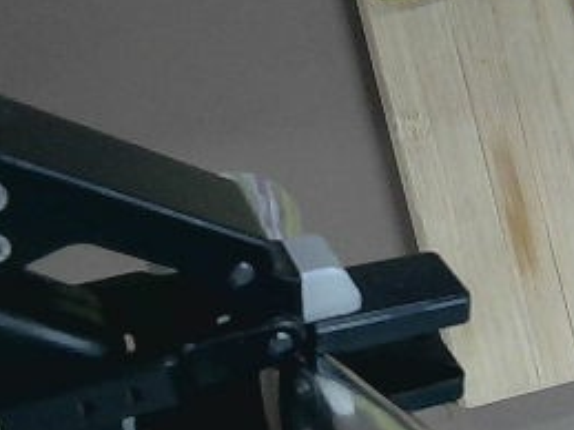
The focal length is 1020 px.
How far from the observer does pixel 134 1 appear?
1.754ft

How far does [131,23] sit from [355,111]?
4.77 inches

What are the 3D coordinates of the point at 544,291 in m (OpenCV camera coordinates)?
(0.129, 0.038, 0.505)

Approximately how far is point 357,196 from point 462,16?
0.343 ft

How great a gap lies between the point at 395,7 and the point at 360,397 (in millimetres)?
345

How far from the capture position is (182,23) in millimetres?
534

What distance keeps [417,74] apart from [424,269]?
29.0 cm

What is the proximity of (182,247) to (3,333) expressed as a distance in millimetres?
38

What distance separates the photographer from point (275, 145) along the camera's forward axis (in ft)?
1.732

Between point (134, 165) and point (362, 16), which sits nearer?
point (134, 165)

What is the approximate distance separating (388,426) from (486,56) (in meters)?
0.354

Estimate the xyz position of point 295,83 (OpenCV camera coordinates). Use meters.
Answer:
(0.005, -0.067, 0.531)

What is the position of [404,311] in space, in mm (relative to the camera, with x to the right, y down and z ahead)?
(26, 22, 228)

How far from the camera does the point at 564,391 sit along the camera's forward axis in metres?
0.516

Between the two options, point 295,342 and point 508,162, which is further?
point 508,162

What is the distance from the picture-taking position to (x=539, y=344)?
1.648 feet

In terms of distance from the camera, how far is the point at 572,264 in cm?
50.6

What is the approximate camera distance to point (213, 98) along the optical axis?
1.739 feet

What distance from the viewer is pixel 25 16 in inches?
21.01

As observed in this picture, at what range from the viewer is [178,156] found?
528mm
